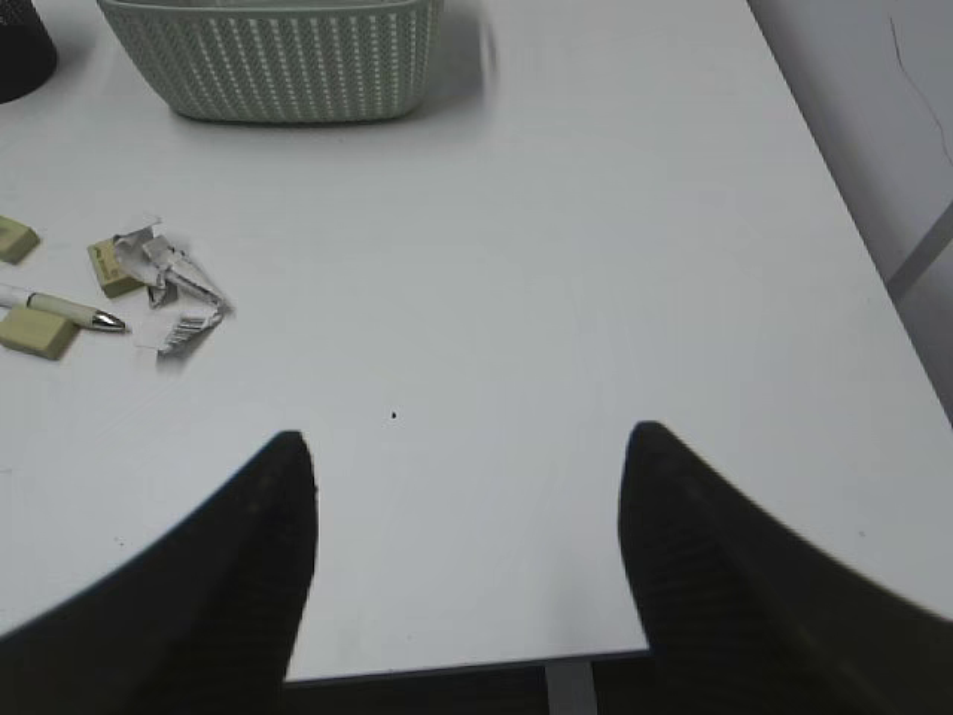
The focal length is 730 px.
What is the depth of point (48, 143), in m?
0.472
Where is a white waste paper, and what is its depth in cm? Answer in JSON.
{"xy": [146, 256], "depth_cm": 39.2}
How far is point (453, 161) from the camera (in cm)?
46.5
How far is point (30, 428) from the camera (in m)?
0.362
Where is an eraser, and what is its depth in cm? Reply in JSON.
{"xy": [40, 334], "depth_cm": 37.9}
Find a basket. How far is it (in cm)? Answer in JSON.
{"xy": [227, 60], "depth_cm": 42.8}
